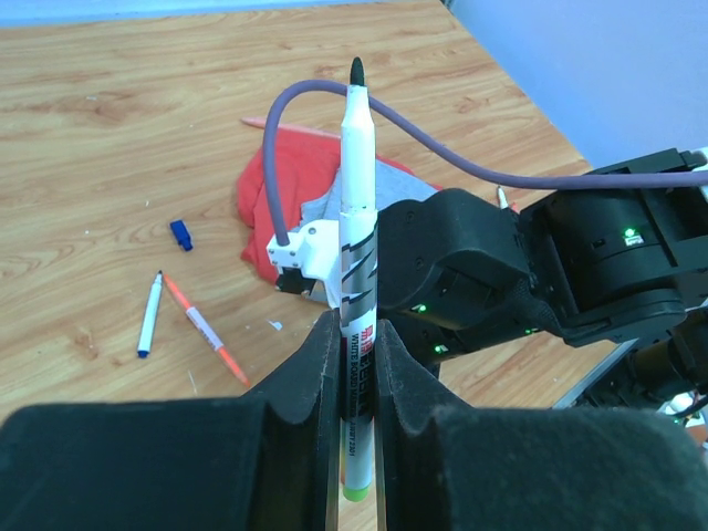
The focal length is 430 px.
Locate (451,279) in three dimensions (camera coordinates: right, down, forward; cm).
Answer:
(4.2, 0.5, 20.0)

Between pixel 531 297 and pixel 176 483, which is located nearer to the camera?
pixel 176 483

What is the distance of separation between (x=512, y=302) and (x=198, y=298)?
31.3cm

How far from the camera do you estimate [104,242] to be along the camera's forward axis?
0.421 meters

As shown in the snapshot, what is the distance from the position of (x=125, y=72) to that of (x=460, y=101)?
19.55 inches

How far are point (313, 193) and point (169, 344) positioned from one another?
222 millimetres

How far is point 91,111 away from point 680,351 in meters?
0.709

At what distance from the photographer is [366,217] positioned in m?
0.106

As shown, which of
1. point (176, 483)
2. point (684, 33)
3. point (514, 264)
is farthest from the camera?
point (684, 33)

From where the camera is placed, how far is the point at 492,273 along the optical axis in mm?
201

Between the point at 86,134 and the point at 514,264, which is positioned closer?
the point at 514,264

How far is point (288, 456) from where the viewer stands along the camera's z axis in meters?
0.050

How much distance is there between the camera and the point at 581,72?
74.9 centimetres

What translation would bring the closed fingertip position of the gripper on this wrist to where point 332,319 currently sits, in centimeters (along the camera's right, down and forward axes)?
(-0.8, -0.3, -1.1)

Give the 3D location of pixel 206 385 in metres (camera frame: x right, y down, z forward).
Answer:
(-0.139, 0.104, 0.387)

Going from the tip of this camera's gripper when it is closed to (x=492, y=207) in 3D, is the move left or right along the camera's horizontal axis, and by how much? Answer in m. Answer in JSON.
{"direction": "right", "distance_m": 0.067}

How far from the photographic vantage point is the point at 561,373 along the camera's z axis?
51.1cm

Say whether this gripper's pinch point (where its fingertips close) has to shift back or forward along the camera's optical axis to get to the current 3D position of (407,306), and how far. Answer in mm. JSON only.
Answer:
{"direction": "forward", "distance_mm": 50}

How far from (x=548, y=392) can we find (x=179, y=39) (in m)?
0.660

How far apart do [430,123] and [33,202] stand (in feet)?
1.705

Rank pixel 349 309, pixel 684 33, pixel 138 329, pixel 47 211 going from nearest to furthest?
pixel 349 309, pixel 138 329, pixel 47 211, pixel 684 33

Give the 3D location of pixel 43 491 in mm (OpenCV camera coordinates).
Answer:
(-23, 16, 30)

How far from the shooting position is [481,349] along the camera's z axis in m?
0.265

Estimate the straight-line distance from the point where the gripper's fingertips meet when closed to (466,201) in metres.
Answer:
0.085

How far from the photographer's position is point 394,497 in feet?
0.208

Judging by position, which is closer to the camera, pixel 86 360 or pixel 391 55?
pixel 86 360

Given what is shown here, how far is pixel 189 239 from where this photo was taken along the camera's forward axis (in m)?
0.443
